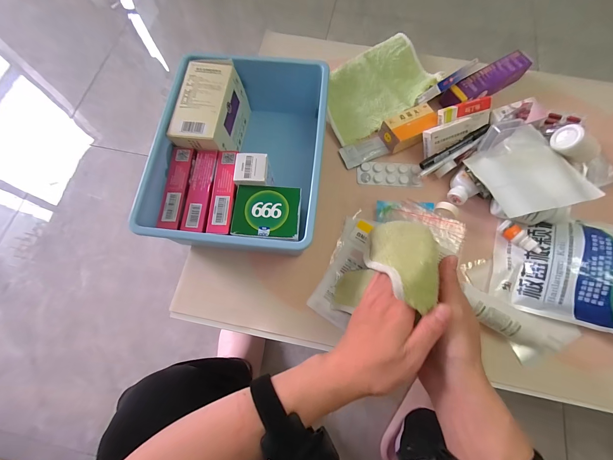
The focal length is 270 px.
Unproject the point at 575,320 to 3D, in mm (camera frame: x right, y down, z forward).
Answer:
(393, 132, 399)

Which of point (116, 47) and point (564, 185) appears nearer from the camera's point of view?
point (564, 185)

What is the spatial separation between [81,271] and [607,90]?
136.4 cm

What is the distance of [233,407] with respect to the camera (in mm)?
235

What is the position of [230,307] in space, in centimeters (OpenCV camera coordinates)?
(-11.6, 11.8, 41.3)

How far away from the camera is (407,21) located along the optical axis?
1.154 m

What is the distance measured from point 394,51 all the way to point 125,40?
1043mm

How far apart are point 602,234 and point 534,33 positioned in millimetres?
1150

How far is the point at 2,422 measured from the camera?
666mm

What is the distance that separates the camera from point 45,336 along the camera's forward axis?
2.473ft

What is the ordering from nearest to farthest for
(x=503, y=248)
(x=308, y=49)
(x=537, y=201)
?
(x=537, y=201) < (x=503, y=248) < (x=308, y=49)

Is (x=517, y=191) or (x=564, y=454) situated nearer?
(x=517, y=191)

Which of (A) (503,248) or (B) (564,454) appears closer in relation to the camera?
(A) (503,248)

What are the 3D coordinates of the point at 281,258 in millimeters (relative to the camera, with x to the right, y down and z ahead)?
(-39, 45, 432)

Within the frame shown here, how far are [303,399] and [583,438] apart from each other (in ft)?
2.861

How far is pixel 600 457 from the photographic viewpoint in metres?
0.652

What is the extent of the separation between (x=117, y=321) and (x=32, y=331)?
0.826ft

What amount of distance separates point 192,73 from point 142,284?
0.599 m

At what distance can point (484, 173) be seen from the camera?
43.0 cm

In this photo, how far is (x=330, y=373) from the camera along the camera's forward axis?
0.251m

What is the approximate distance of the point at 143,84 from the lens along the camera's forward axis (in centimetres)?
104.6

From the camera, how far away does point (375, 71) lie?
52.9 centimetres

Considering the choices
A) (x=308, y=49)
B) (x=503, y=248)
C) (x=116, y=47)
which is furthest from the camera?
(x=116, y=47)
